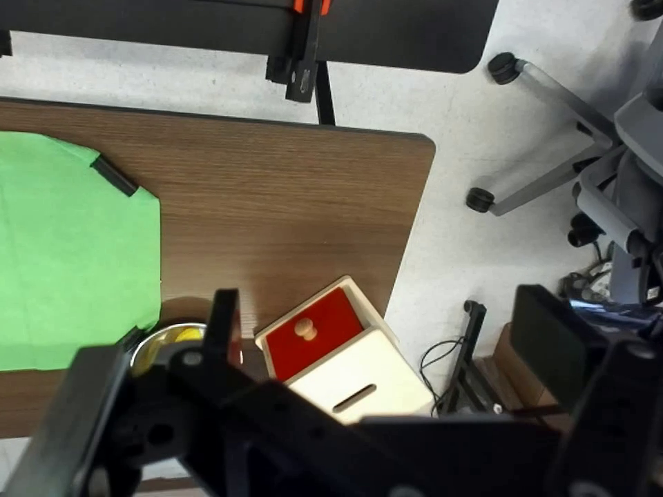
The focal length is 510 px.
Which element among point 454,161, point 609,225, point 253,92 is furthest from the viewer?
point 454,161

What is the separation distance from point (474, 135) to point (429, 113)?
0.480 feet

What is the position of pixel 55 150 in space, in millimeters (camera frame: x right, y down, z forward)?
(-265, -94, 469)

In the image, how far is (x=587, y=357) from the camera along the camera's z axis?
0.130m

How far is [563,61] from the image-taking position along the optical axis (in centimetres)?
124.8

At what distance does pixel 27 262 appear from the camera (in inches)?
20.39

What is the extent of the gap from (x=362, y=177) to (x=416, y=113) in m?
0.743

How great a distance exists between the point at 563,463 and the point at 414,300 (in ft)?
4.985

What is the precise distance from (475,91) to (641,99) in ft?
1.177

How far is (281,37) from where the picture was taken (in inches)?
17.93

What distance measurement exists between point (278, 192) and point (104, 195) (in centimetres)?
18.2

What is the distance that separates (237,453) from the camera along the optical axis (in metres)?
0.094

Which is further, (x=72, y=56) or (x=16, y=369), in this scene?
(x=72, y=56)

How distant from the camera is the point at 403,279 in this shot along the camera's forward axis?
4.994ft

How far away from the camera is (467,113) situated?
1.284 metres

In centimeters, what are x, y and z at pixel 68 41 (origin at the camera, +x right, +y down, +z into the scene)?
(-51.8, -40.7, 96.3)

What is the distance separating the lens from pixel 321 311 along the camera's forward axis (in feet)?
2.009

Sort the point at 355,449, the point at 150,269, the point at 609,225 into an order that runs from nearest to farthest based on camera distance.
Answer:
the point at 355,449 → the point at 150,269 → the point at 609,225

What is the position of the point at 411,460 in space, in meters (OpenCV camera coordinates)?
(0.013, 0.035, 0.084)

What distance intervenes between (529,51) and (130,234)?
1.054 meters

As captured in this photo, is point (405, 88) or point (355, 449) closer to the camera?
point (355, 449)

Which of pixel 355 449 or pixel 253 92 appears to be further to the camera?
pixel 253 92

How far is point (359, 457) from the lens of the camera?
0.076 meters
